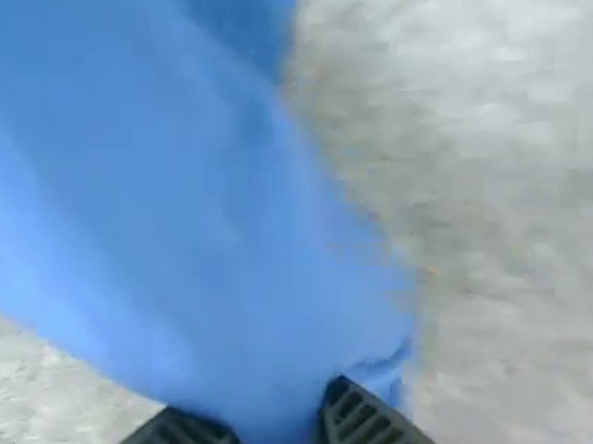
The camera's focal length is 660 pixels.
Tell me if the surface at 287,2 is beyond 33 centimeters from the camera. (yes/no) no
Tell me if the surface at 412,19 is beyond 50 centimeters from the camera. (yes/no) no
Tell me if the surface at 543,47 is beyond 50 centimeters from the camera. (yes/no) no
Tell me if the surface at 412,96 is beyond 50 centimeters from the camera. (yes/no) no
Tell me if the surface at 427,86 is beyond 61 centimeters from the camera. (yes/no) no
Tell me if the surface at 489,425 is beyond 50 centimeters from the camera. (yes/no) no
